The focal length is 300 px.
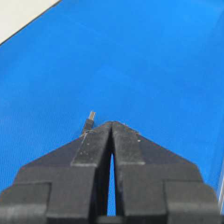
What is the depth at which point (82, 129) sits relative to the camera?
28.8 centimetres

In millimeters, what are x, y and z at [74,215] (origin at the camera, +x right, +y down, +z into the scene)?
(-10, 27, 77)

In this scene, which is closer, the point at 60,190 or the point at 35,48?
the point at 60,190

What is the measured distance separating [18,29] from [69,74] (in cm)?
8.9

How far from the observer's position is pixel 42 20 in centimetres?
38.3

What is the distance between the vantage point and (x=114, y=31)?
0.402m

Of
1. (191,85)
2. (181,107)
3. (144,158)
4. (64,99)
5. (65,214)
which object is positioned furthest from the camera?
(191,85)

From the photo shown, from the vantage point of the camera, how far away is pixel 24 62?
0.328 meters

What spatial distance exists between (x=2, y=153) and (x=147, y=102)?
158 mm

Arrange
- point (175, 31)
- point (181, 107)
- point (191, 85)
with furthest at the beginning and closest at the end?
point (175, 31)
point (191, 85)
point (181, 107)

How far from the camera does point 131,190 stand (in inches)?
3.30

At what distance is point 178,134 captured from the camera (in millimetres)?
310

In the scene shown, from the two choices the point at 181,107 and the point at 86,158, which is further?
the point at 181,107

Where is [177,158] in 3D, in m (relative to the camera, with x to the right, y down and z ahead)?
(0.021, 0.015, 0.099)

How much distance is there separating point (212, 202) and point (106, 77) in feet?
0.895

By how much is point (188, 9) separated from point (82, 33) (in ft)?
0.664

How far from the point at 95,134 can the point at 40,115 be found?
0.170 metres

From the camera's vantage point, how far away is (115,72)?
35.0 centimetres

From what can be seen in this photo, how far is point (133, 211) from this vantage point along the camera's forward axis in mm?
79

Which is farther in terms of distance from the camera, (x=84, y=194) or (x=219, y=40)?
(x=219, y=40)

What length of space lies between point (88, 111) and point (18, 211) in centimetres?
22.7

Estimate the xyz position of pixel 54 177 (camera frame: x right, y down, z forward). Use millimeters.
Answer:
(-16, 19, 86)

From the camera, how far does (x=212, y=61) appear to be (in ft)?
1.341
